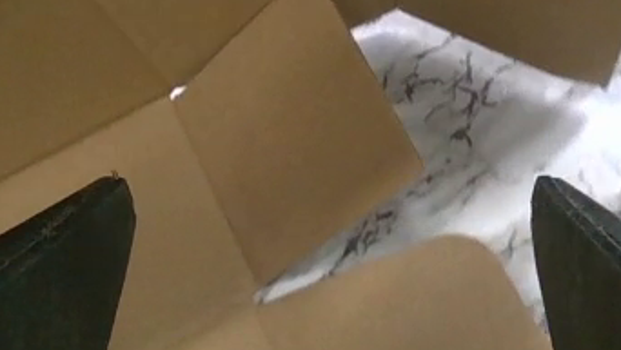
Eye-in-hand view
- Report the depth value at the spot at column 389, row 285. (in cm)
= 19.4
- The spot at column 69, row 91 to the spot at column 182, row 60, how far in cm?
= 2.9
- Give the depth of the spot at column 367, row 111 relative to the camera. (in cm)
= 19.5
- Is the spot at column 69, row 91 less than 40 centimeters out from the lens? Reply YES or NO.
= YES
